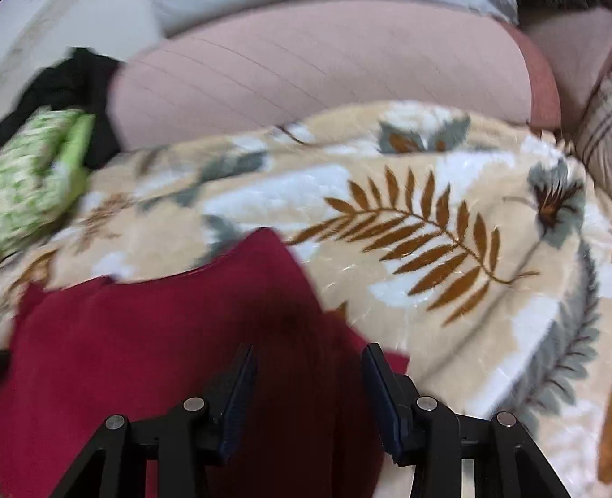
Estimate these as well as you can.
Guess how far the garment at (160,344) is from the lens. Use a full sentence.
From the lens, the garment at (160,344) is about 13.1cm away.
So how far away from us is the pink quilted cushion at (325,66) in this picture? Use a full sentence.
The pink quilted cushion at (325,66) has a depth from the camera of 27.9cm.
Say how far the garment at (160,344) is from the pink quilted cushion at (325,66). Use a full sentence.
Between the garment at (160,344) and the pink quilted cushion at (325,66), the distance is 32.6cm.
